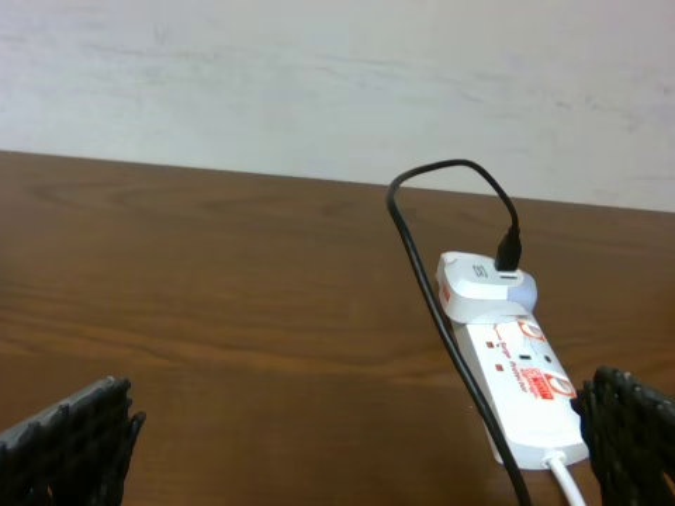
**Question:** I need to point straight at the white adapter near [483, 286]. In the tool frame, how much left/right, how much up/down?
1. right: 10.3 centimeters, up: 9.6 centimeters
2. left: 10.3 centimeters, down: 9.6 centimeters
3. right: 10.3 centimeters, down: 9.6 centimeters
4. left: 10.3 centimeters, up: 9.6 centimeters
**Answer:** 3

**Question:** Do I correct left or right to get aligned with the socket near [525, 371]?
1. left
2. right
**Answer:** 2

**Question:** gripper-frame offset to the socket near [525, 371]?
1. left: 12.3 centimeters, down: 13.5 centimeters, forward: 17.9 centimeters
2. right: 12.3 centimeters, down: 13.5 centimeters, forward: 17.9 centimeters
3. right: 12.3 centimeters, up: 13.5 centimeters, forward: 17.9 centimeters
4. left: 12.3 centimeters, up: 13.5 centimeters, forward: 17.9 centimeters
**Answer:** 2

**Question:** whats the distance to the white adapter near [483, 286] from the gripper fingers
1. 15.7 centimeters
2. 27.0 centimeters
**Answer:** 2

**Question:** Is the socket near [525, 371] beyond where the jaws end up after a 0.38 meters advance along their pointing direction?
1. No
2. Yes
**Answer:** 1

